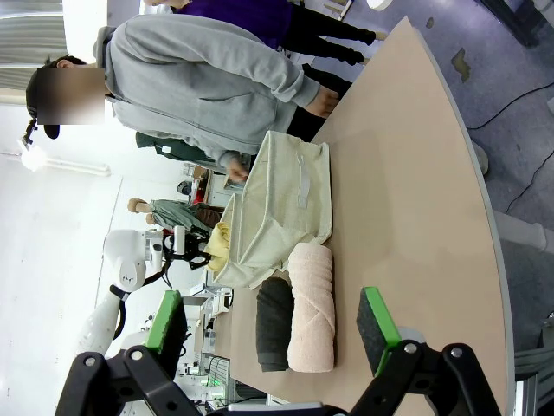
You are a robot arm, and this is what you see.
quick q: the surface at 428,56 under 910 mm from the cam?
Yes.

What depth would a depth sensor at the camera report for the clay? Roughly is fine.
I'd need a view that shows the clay, and this one doesn't.

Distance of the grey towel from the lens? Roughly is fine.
Roughly 628 mm.

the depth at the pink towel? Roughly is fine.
Roughly 485 mm.

